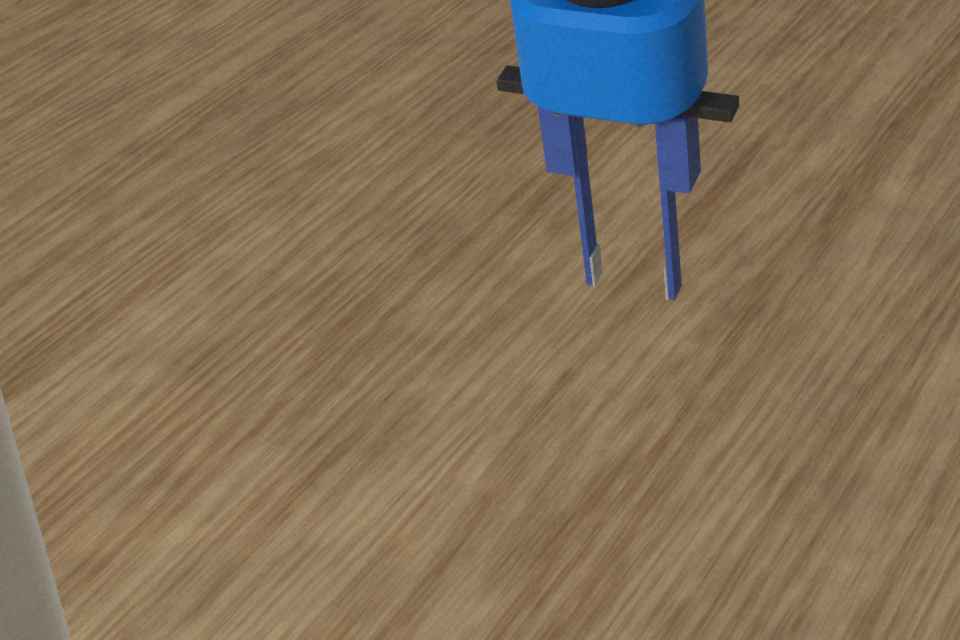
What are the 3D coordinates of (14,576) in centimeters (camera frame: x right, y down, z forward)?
(-7.2, 4.0, 27.1)

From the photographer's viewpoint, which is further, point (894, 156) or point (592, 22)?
point (894, 156)

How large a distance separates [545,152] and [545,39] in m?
0.08

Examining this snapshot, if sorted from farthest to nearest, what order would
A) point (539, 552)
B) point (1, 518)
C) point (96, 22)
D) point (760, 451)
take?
1. point (96, 22)
2. point (760, 451)
3. point (539, 552)
4. point (1, 518)

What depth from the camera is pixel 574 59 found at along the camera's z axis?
26.63 inches

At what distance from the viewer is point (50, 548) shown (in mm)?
914

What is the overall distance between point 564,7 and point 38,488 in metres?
0.45

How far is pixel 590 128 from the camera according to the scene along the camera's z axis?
50.80 inches

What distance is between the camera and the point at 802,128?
126.9cm

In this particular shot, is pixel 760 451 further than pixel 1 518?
Yes

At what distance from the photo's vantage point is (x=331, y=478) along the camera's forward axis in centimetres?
95.0

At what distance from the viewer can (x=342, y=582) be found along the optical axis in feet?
2.88

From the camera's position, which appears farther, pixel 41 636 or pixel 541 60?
pixel 541 60

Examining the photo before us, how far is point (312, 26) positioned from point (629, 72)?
855mm

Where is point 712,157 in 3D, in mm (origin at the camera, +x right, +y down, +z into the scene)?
(165, -115, 1239)

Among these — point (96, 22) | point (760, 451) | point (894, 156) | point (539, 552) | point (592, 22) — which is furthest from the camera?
point (96, 22)

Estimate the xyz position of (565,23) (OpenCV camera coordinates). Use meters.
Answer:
(0.033, -0.113, 0.667)

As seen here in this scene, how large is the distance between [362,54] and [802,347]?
54.6cm

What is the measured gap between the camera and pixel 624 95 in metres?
0.68

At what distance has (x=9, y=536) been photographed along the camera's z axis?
0.27m

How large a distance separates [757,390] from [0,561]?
2.504 feet

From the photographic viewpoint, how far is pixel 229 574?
2.910 feet

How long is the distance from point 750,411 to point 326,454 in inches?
9.35
